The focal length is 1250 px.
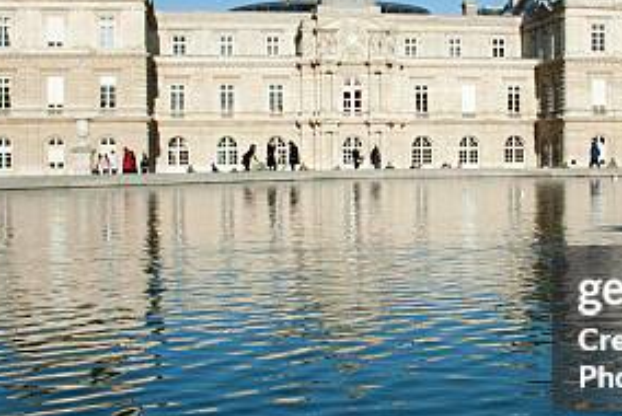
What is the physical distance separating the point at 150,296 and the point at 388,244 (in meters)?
7.33

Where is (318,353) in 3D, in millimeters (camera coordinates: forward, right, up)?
(10974, 71, -1265)

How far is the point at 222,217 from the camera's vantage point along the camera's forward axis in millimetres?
29943

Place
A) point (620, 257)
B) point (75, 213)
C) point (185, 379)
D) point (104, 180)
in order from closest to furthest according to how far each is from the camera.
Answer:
point (185, 379) → point (620, 257) → point (75, 213) → point (104, 180)

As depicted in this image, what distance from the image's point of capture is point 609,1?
78202 mm

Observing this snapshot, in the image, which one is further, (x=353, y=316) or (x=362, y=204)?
(x=362, y=204)

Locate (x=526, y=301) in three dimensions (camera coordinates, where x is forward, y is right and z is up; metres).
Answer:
(13.81, 2.39, -1.04)

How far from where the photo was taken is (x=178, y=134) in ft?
265

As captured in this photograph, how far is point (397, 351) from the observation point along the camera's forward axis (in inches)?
430

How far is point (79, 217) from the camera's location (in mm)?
31256

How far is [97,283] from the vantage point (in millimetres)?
16472

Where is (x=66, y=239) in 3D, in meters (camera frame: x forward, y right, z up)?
(23.99, -4.53, -0.59)

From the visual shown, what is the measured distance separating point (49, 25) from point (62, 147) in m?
7.16

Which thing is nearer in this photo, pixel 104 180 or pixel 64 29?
pixel 104 180

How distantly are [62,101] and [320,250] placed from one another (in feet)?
187

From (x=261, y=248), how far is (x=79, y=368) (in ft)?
34.9

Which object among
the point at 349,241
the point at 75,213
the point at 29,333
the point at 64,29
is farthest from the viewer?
the point at 64,29

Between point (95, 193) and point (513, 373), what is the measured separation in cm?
3925

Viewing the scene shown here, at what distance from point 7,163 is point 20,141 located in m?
1.53

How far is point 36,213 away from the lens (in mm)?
33471

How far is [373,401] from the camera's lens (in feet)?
29.6

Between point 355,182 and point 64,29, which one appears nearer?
point 355,182

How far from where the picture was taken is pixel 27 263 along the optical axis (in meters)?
19.3
